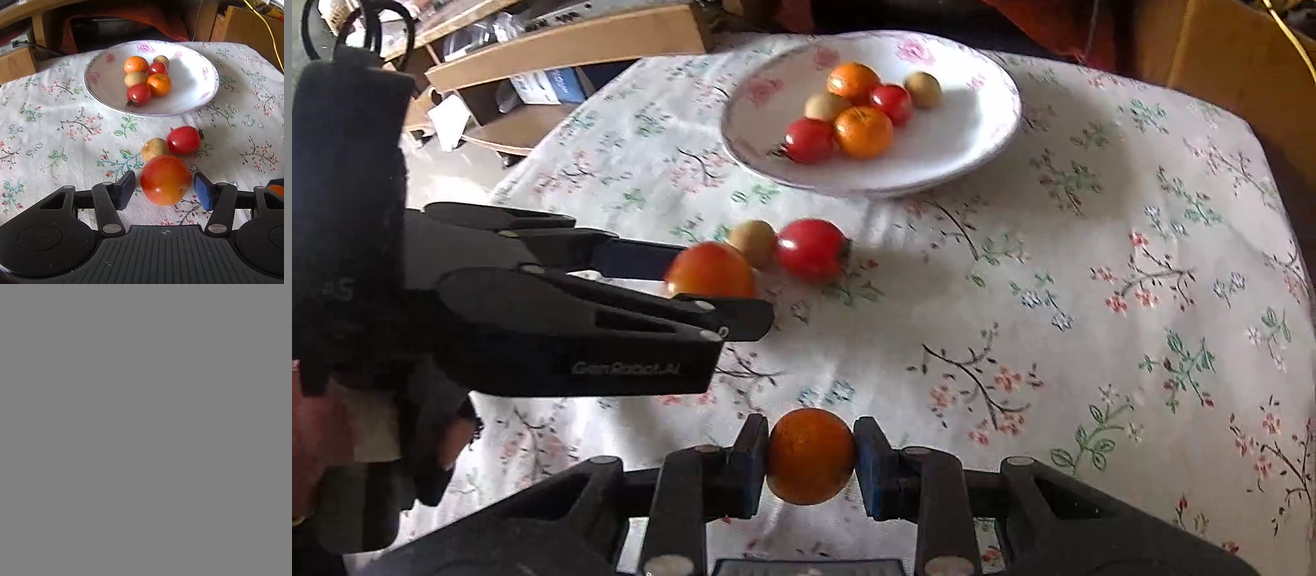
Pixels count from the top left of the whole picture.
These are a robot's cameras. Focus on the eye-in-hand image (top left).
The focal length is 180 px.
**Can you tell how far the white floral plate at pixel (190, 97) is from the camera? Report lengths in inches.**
roughly 9.2 inches

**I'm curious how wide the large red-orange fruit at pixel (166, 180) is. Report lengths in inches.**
roughly 1.5 inches

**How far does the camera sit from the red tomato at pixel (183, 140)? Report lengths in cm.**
roughly 17.6 centimeters

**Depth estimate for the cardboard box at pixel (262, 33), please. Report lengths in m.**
roughly 0.373 meters

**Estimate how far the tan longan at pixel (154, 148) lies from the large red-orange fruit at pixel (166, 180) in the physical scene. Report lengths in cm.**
roughly 4.8 centimeters

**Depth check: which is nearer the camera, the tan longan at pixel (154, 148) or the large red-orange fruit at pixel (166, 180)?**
the large red-orange fruit

